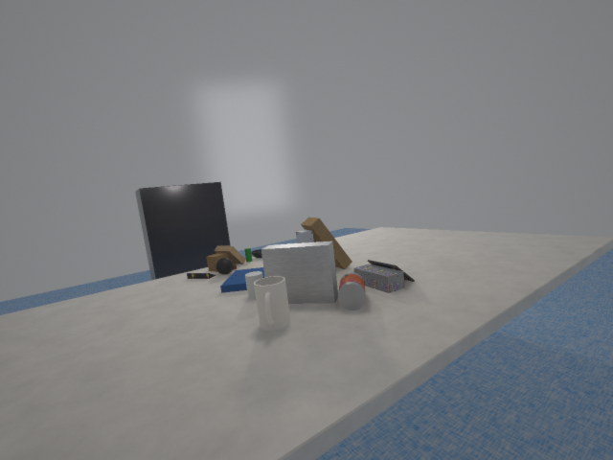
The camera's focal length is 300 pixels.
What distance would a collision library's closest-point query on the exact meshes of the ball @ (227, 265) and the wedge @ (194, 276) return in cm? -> 1.7
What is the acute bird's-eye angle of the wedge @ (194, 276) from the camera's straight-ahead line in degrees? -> 68
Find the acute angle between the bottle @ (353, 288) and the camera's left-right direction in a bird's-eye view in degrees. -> 81
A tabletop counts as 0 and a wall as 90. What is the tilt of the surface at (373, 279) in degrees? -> 89
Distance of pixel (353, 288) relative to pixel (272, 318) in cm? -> 19.5
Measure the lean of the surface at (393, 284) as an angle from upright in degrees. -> 1
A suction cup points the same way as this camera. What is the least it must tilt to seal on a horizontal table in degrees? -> 83
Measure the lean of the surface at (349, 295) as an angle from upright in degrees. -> 0
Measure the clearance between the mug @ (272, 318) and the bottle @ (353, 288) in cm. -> 11.6
